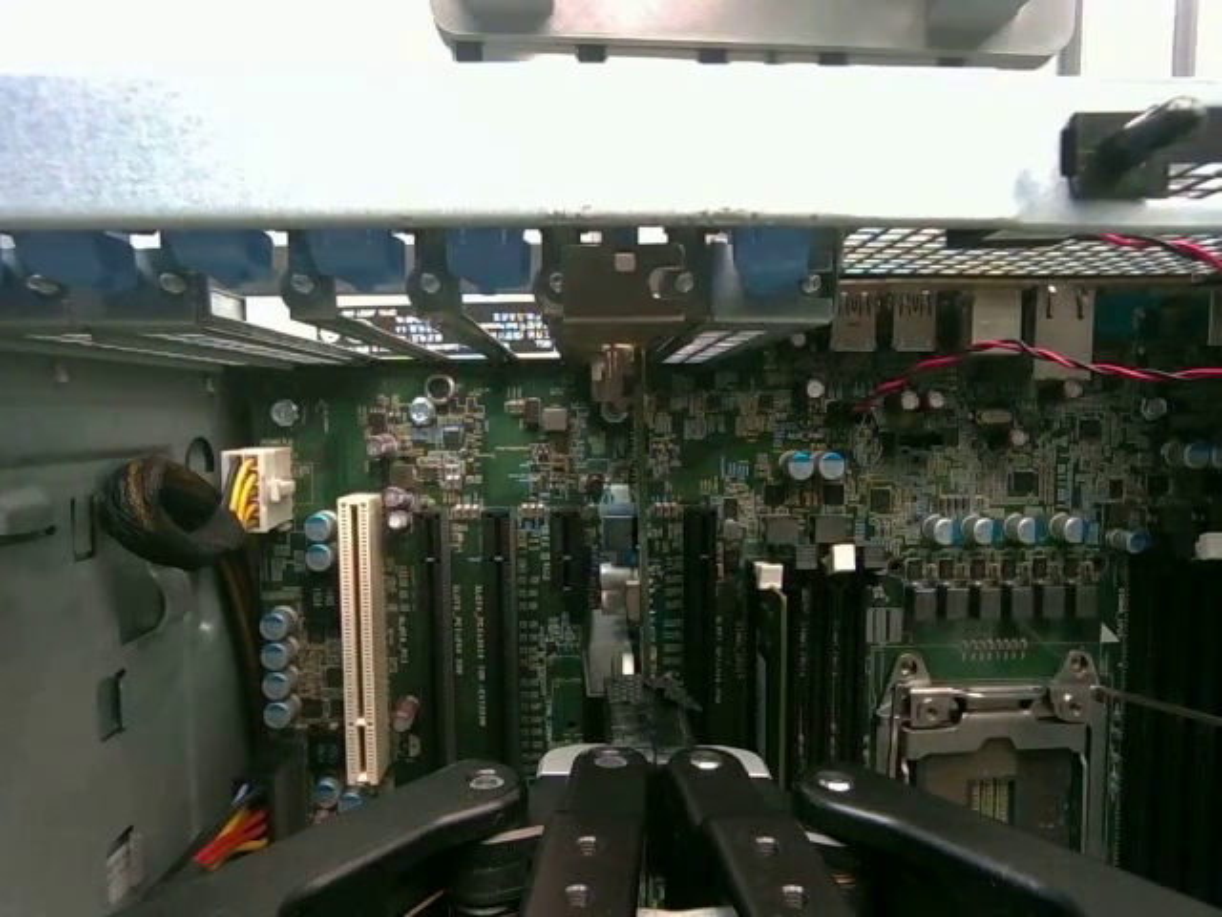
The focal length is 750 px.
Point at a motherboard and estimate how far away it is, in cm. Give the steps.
Position in the image: (829, 564)
Opposite edges: (262, 537), (1127, 581)
Size in pixels = √((1127 − 262)² + (581 − 537)²) = 866 px
Actual size ≈ 27.3 cm
Distance from the camera = focal length × actual size ÷ size in pixels = 750 × 27.3 ÷ 866 = 23.6 cm
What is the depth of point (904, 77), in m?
0.079
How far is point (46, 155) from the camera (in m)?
0.077
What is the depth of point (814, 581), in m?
0.229
